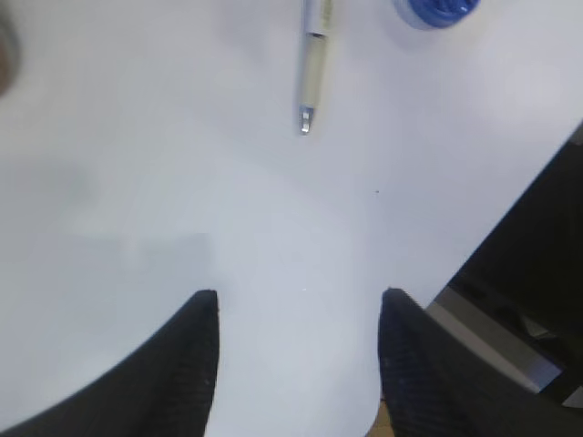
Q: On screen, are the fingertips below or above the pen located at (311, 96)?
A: below
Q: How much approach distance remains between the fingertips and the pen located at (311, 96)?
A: roughly 16.3 centimeters
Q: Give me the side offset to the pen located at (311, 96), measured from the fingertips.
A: right: 0.8 centimeters
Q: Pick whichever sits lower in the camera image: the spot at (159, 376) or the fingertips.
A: the spot at (159, 376)
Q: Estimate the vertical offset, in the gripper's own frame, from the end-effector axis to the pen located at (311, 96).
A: up: 3.8 centimeters
